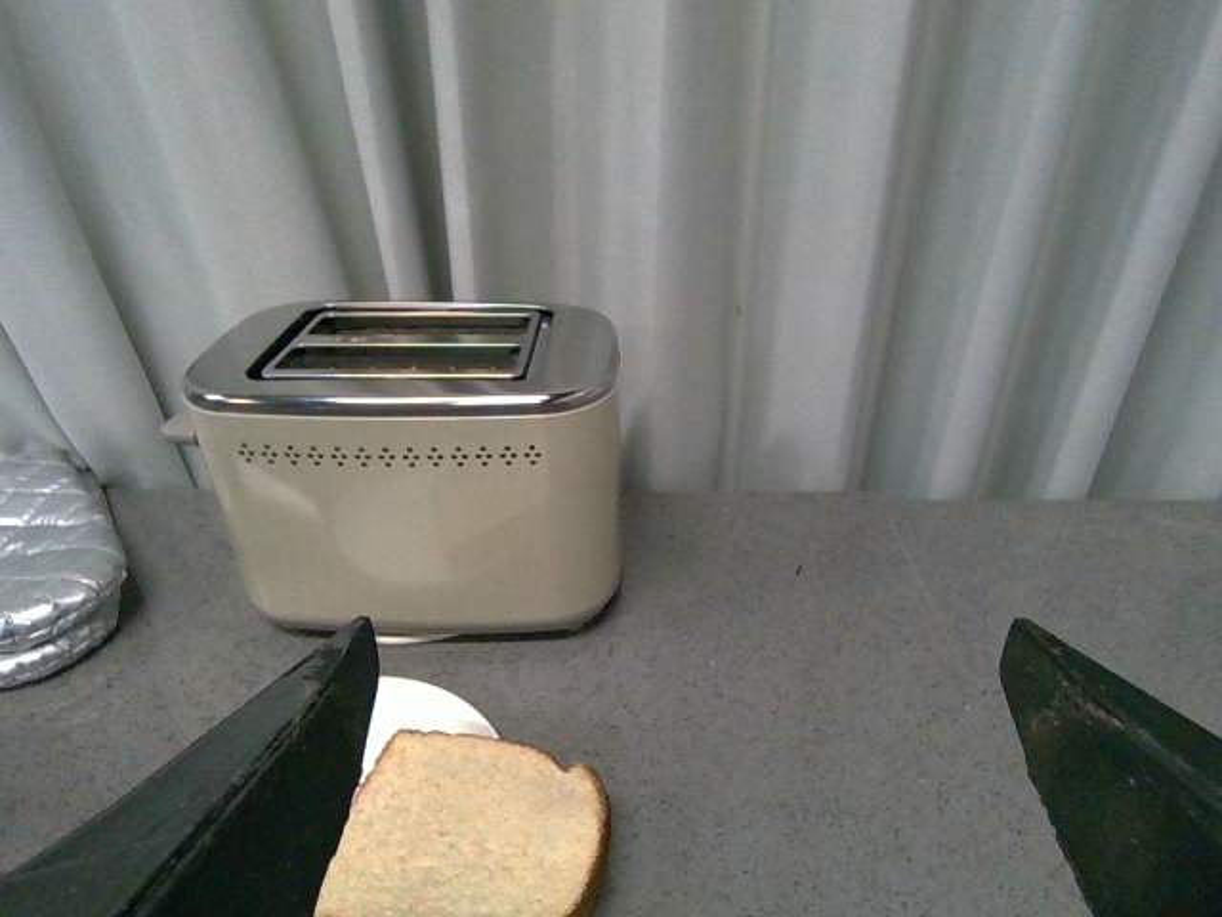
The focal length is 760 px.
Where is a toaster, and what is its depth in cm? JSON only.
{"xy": [413, 457], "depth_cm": 41.9}
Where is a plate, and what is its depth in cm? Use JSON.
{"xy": [405, 705], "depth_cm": 44.0}
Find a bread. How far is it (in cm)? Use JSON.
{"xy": [472, 826], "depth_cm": 35.9}
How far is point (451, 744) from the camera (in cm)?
40.2
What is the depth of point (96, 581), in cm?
48.7
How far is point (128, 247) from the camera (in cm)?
59.5
